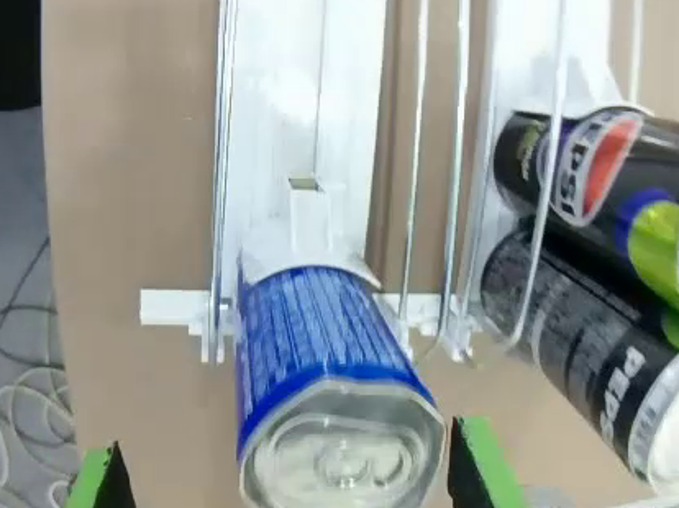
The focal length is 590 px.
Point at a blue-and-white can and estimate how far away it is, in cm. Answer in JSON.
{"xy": [343, 430], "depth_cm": 13.3}
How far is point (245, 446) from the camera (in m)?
0.14
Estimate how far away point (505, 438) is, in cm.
31.7
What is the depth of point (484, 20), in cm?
23.6
